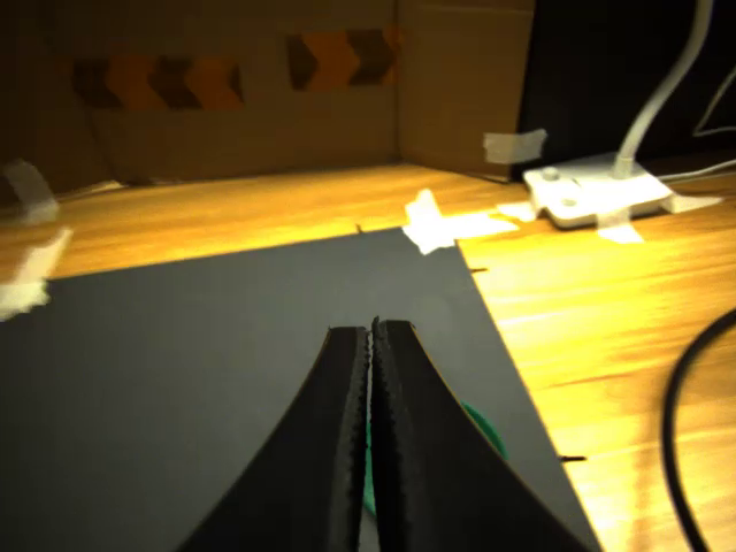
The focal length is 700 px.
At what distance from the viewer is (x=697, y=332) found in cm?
40.8

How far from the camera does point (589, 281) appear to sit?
1.448 ft

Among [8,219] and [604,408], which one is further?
[8,219]

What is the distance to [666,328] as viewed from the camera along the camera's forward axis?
410 mm

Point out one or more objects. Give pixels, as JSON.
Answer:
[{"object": "lid", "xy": [489, 432]}]

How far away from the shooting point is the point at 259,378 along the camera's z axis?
0.387m

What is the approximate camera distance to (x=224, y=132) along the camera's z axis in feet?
1.691

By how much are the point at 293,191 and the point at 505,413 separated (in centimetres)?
24.2

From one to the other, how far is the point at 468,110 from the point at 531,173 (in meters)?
0.066

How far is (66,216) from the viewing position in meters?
0.507

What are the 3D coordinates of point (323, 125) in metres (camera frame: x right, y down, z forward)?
(-0.033, -0.112, 0.521)

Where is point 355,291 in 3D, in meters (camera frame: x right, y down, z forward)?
(-0.008, 0.010, 0.436)

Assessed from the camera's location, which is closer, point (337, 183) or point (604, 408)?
point (604, 408)

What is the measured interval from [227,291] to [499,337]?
170 mm

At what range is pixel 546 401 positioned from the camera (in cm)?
37.4

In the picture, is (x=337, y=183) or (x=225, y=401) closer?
(x=225, y=401)

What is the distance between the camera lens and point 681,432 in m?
0.360

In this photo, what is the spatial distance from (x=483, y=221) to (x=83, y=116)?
29.0cm
